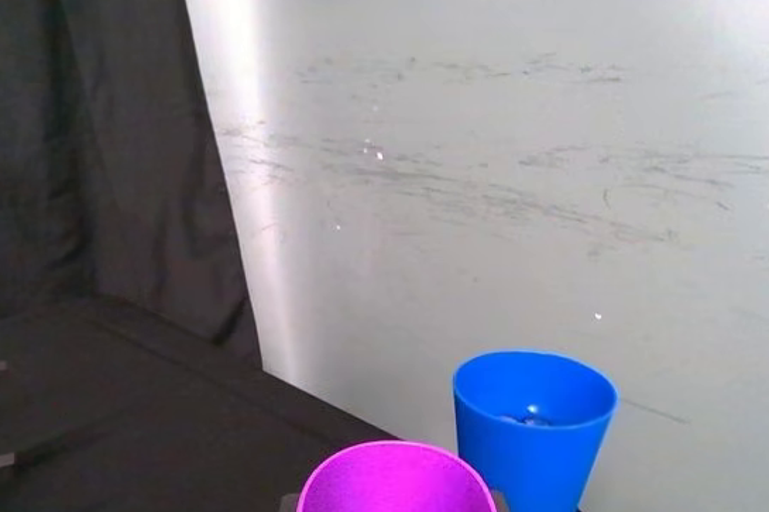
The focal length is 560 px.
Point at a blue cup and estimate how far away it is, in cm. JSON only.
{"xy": [532, 411], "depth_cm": 25.5}
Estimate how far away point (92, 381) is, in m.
0.581
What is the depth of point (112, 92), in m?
0.752
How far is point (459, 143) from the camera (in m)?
0.651
